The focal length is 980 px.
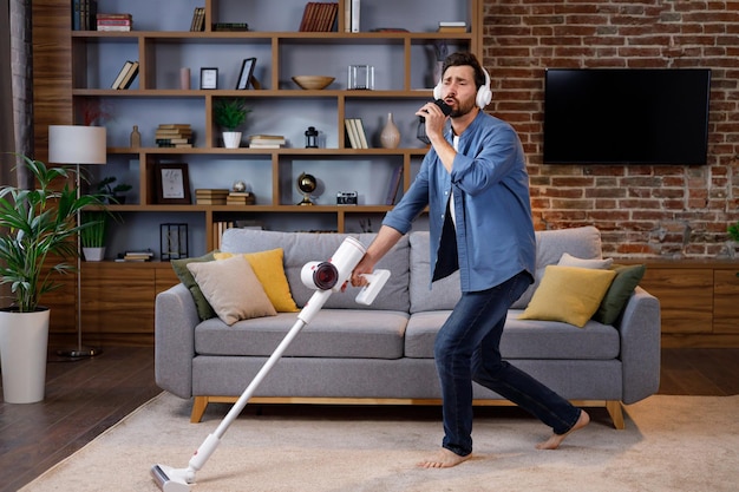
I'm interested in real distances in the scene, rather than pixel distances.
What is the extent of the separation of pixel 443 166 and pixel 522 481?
113 centimetres

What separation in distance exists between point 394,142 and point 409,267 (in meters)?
1.62

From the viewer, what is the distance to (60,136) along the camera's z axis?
229 inches

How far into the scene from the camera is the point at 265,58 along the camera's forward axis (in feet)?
21.4

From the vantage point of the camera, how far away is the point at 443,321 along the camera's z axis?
434 centimetres

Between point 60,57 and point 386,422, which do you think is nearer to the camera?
point 386,422

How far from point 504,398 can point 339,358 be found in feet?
2.36

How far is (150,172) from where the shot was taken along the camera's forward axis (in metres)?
6.39

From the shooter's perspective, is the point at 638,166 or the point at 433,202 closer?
the point at 433,202

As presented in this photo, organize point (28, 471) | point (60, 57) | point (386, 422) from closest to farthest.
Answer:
point (28, 471) → point (386, 422) → point (60, 57)

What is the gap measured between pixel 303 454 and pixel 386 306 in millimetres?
1239

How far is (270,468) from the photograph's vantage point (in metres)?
3.51

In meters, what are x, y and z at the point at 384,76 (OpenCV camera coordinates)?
(0.10, -1.13, 6.53)

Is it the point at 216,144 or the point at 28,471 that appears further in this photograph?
the point at 216,144

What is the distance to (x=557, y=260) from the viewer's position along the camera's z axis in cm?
477

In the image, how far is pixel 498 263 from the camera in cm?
335

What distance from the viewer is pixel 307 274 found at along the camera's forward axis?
2941mm

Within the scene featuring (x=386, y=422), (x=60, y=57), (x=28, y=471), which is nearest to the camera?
(x=28, y=471)

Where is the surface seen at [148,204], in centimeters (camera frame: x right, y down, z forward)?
(-142, -27, 630)

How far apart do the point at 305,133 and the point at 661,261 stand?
2.50m

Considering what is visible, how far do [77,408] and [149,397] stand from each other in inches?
14.8

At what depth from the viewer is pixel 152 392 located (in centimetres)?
479

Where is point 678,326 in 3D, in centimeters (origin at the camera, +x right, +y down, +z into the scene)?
(197, 51, 624)
